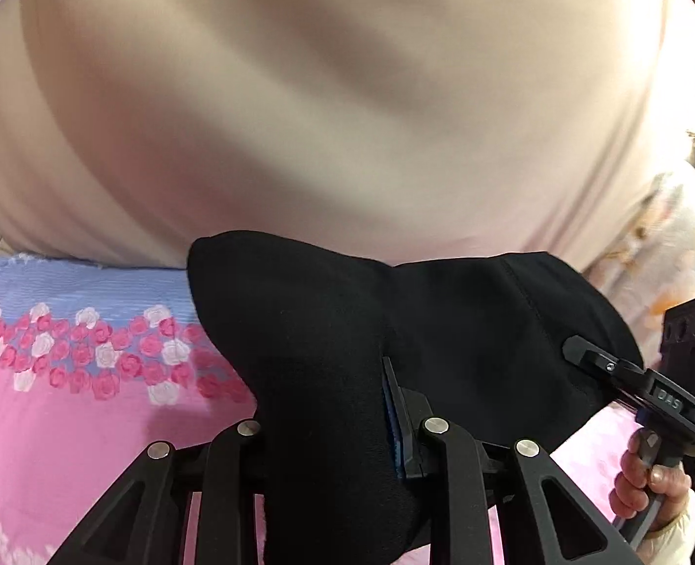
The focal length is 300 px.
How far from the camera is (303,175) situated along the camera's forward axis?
10.29 inches

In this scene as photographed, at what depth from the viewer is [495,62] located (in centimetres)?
20.7

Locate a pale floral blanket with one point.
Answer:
[661, 247]

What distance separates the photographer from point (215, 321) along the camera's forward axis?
132mm

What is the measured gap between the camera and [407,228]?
1.143ft

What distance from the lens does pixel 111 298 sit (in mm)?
308

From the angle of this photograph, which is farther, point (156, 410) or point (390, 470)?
point (156, 410)

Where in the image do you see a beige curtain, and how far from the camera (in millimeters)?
(344, 110), 230 millimeters

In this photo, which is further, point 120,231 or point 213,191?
point 120,231

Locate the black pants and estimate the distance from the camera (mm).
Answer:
[466,336], 157 mm

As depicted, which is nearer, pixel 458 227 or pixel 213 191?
pixel 213 191

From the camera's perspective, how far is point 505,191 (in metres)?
0.334

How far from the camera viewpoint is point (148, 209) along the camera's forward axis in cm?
28.2

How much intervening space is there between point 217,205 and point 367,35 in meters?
0.216

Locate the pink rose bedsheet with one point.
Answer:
(49, 435)

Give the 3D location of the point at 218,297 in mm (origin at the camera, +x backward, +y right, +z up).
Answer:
(-139, -63, -7)

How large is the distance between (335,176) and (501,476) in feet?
0.865

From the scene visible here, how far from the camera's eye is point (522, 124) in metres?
0.264

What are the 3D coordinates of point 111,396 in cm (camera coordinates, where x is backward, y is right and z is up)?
(-22.0, -23.8, -11.3)

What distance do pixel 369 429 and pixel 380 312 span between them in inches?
2.88

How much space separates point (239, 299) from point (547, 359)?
185mm
